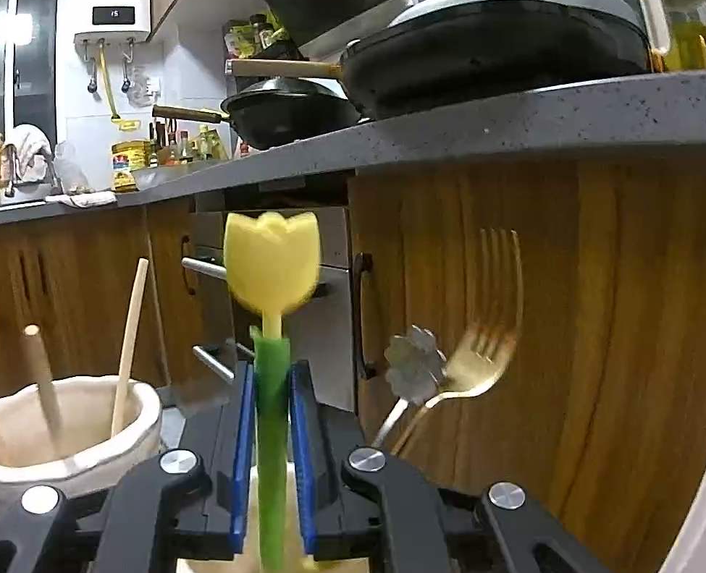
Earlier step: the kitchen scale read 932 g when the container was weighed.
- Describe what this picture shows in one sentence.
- A gripper holds a yellow tulip-shaped utensil with a green handle in a kitchen with wooden cabinets, a grey counter and other utensils standing nearby.
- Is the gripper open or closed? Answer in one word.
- Closed
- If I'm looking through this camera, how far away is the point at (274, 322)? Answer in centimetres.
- 10.8 centimeters
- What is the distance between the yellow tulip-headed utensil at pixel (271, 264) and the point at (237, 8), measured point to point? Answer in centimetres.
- 179.5 centimeters
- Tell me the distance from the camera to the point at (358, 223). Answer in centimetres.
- 51.8 centimeters
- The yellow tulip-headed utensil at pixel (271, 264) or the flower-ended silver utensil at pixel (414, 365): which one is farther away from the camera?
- the flower-ended silver utensil
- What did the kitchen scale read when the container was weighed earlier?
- 932 g
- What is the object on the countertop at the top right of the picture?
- A black pan
